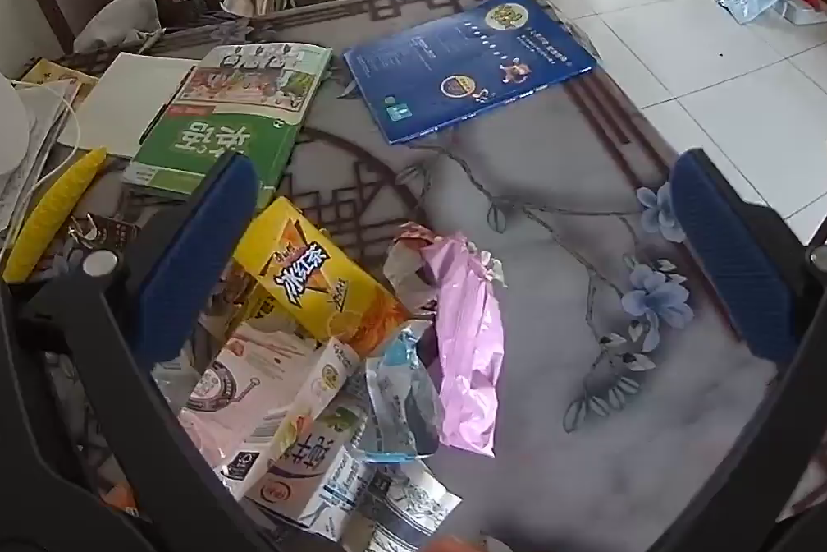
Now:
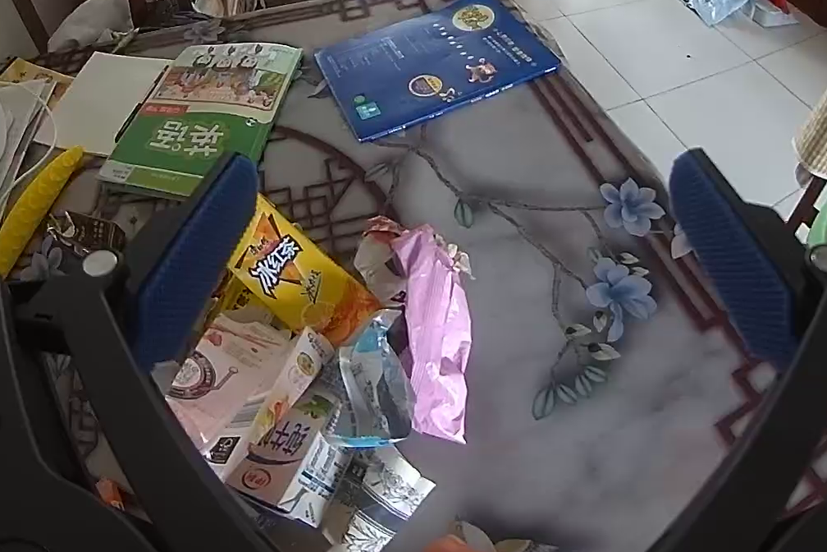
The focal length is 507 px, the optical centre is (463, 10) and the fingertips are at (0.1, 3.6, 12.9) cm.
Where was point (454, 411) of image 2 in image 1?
[483, 425]
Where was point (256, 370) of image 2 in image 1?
[278, 381]
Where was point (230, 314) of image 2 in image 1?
[253, 322]
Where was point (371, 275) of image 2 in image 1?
[400, 283]
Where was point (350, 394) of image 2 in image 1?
[376, 408]
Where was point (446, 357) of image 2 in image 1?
[477, 370]
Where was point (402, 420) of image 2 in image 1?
[429, 435]
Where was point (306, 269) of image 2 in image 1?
[333, 277]
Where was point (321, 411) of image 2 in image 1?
[345, 424]
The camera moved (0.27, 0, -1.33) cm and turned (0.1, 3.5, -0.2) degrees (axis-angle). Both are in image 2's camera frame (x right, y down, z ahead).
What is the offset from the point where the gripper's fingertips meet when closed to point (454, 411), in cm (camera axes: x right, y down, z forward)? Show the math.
Match in image 1: (483, 425)
Lens distortion: too large to triangulate
Depth ≈ 23.5 cm
Right of the camera ≈ -0.6 cm
Down from the camera ≈ 24.3 cm
From the fingertips = (right, down, depth) - fingertips = (-0.6, 24.3, 23.5) - (0.1, 3.6, 12.9) = (-0.7, 20.7, 10.6) cm
Between the fingers? no
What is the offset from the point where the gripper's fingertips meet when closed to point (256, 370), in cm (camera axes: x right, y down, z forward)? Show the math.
Match in image 1: (278, 381)
Lens distortion: too large to triangulate
Depth ≈ 21.7 cm
Right of the camera ≈ -11.9 cm
Down from the camera ≈ 20.6 cm
From the fingertips = (right, down, depth) - fingertips = (-11.9, 20.6, 21.7) - (0.1, 3.6, 12.9) = (-12.0, 17.0, 8.8) cm
Between the fingers? no
